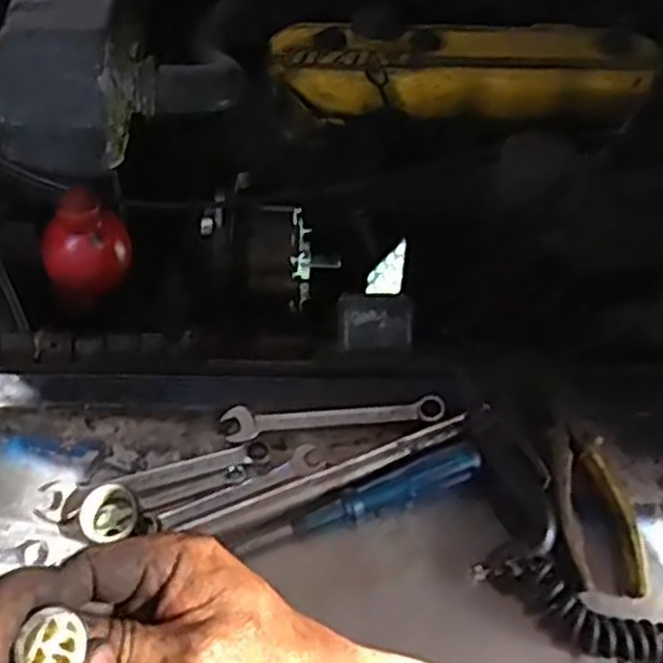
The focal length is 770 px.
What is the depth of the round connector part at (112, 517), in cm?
55.3
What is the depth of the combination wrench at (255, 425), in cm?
59.5
